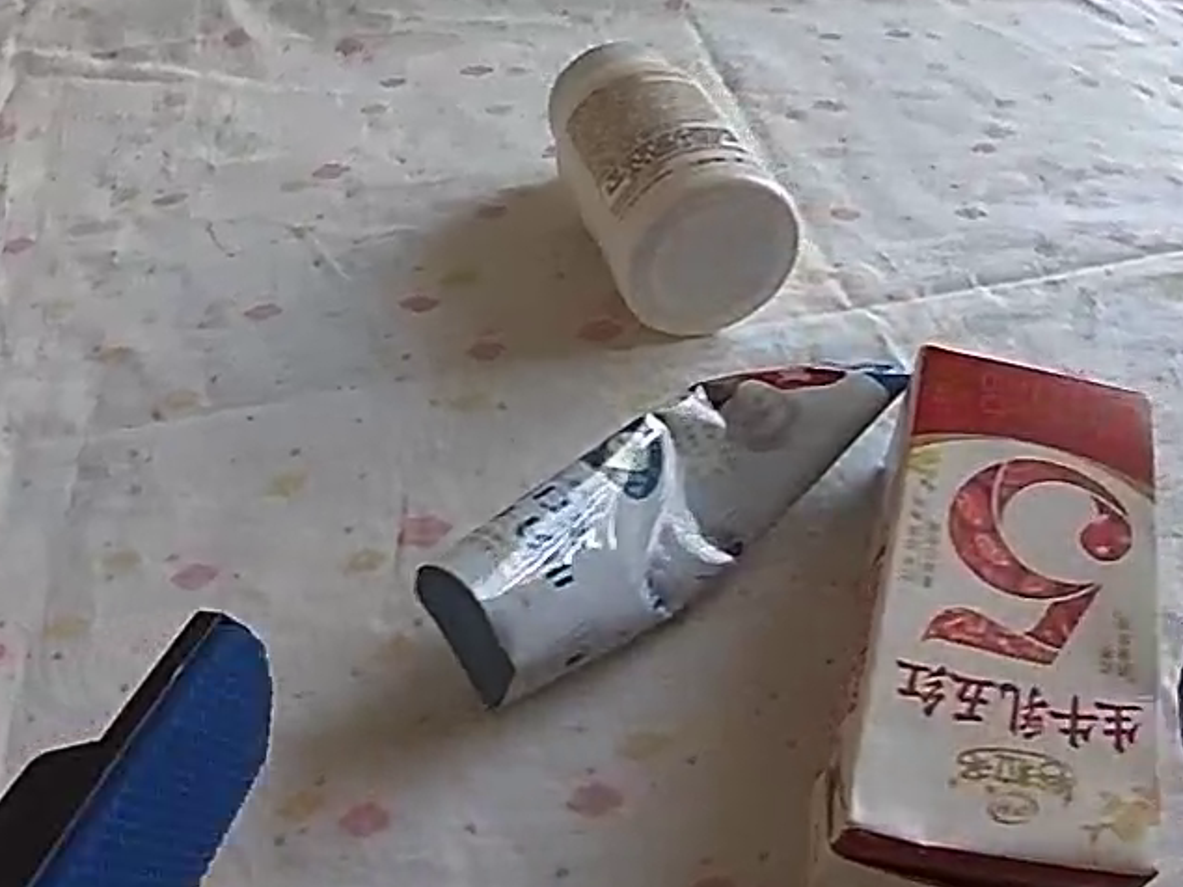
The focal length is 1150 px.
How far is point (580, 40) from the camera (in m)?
0.410
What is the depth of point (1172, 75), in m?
0.446
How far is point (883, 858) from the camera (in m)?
0.156
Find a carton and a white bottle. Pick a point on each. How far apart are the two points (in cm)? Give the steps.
Carton: at (984, 800), depth ≈ 15.9 cm
White bottle: at (675, 194), depth ≈ 26.1 cm
Offset in the image plane ≈ 11.2 cm
Depth offset = 26.1 - 15.9 = 10.2 cm
Total distance = sqrt(offset in the image plane^2 + depth offset^2) = sqrt(11.2^2 + 10.2^2) = 15.1 cm
